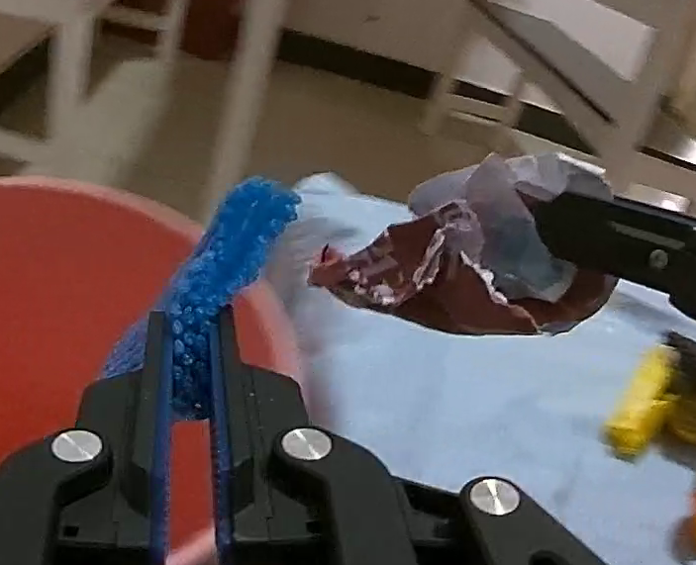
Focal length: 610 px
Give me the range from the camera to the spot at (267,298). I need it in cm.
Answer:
28.5 cm
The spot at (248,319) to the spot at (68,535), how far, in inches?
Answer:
8.4 in
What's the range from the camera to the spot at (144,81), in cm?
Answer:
153.4 cm
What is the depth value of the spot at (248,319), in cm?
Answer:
27.9 cm
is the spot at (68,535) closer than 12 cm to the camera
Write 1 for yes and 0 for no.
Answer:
1
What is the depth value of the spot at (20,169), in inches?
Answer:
41.9 in
